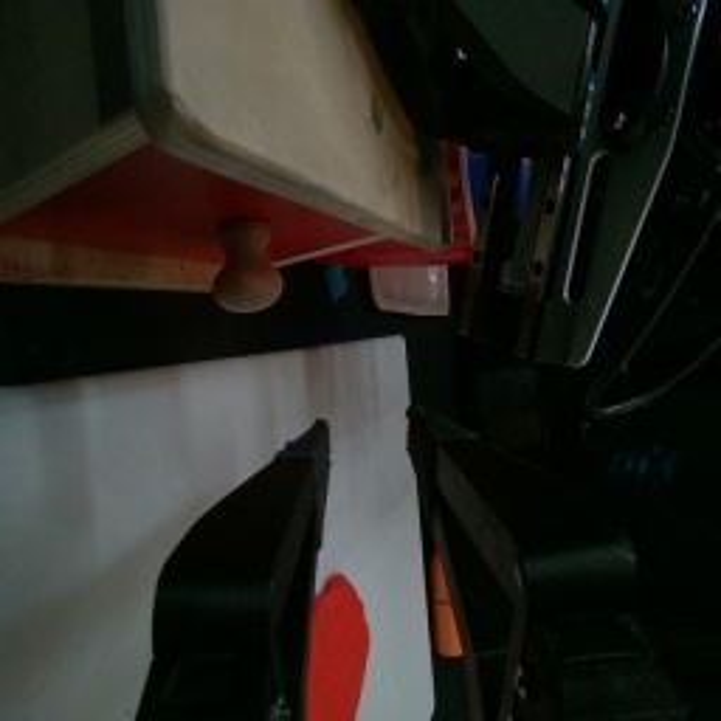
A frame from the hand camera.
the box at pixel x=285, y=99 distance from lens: 4 inches
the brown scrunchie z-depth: No brown scrunchie visible
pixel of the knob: x=252, y=274
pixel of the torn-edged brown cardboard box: Not visible
